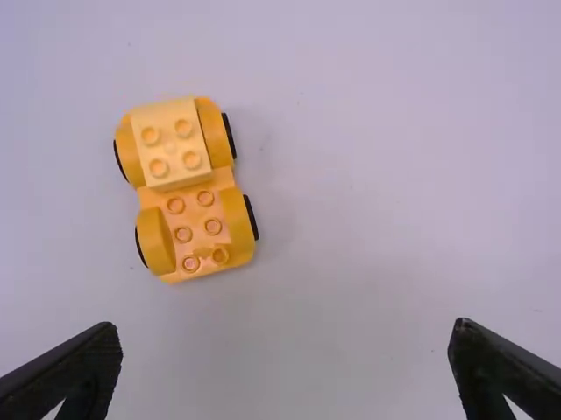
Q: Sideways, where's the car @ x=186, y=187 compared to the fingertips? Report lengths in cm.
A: left: 5 centimetres
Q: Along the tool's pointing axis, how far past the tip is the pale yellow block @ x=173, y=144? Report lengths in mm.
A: 93 millimetres
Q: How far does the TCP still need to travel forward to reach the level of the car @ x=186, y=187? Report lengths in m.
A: 0.10 metres
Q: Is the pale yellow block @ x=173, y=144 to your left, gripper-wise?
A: yes
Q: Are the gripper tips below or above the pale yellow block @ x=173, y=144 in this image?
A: below
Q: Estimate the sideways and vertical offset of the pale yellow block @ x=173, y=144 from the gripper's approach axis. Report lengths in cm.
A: left: 5 centimetres, up: 3 centimetres
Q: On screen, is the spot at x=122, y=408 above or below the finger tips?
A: below
